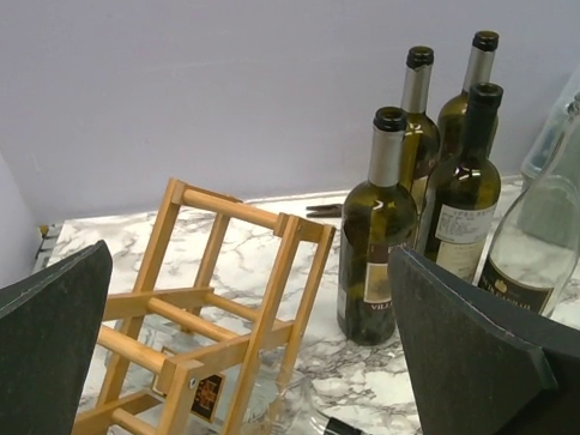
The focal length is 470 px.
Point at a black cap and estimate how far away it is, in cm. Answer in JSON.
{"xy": [390, 116], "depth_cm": 40.4}
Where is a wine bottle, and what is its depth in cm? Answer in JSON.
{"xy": [464, 182], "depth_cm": 47.1}
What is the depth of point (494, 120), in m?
0.444
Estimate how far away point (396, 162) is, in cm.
42.3
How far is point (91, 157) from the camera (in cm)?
73.0
